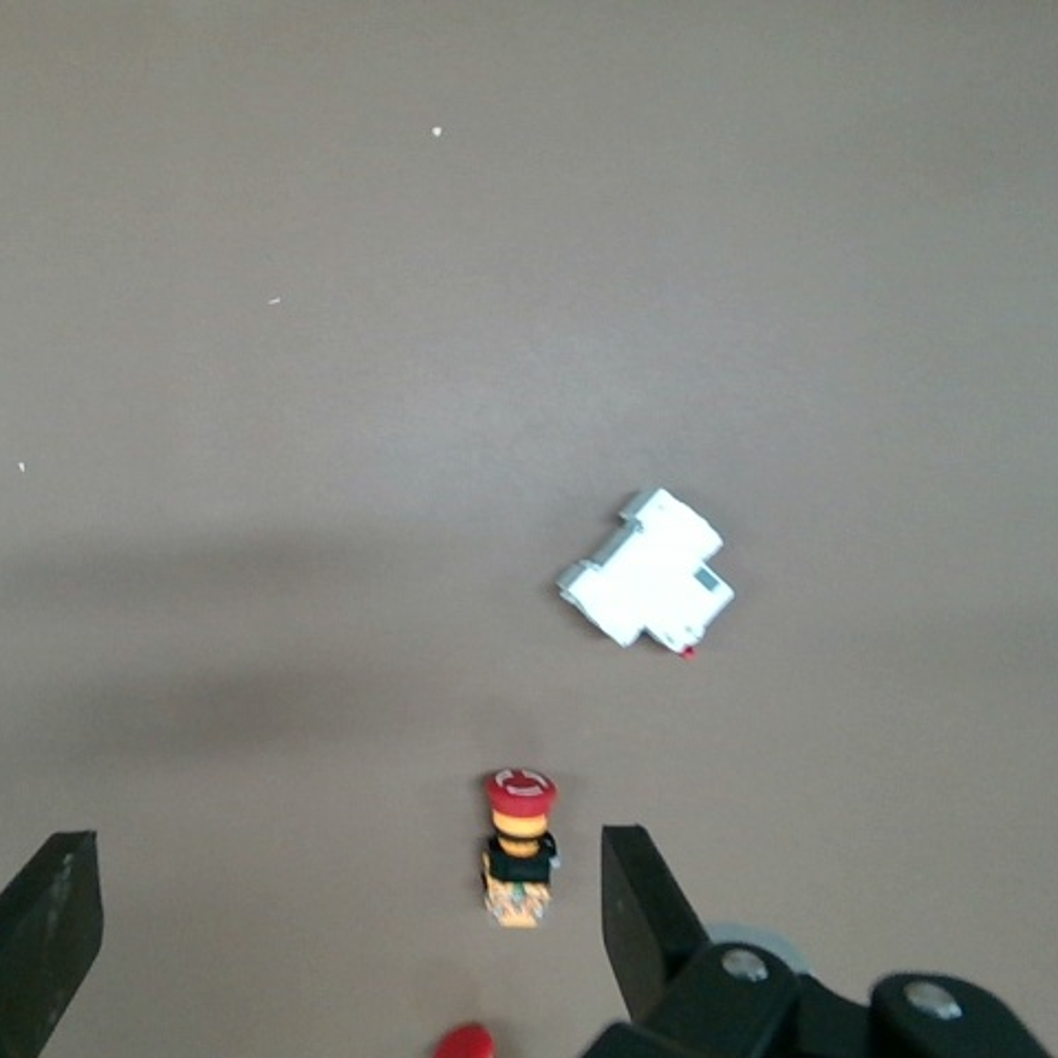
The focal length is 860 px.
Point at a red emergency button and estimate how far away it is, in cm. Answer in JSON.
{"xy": [521, 792], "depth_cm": 45.4}
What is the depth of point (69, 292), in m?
0.462
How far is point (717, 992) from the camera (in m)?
0.099
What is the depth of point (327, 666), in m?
0.477
